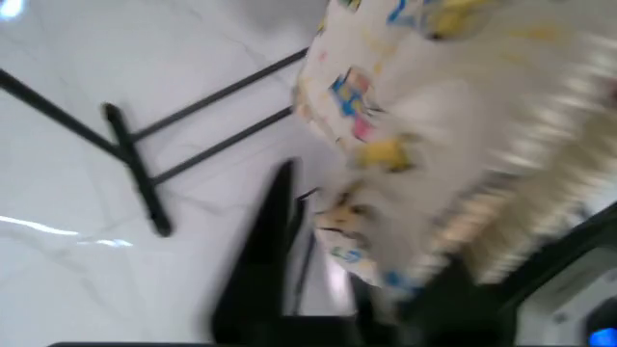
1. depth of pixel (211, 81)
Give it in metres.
Approx. 0.886 metres
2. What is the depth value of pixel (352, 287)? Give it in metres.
Approx. 0.481 metres
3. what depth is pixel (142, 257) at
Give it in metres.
Approx. 0.721 metres
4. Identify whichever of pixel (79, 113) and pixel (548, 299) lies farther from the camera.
Pixel (79, 113)
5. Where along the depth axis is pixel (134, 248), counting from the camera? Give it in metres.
Approx. 0.727 metres
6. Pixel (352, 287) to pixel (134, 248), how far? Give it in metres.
Approx. 0.531 metres
